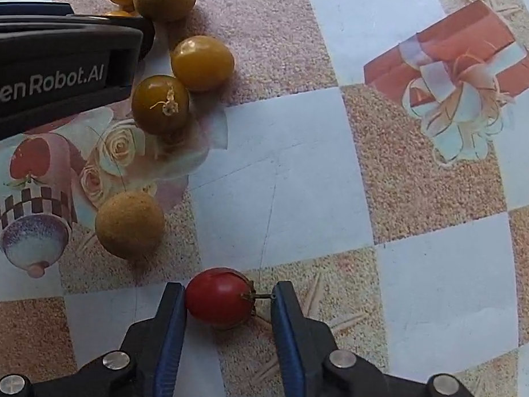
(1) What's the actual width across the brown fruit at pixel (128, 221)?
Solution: 2.5 centimeters.
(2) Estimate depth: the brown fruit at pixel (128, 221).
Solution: 11.6 centimeters.
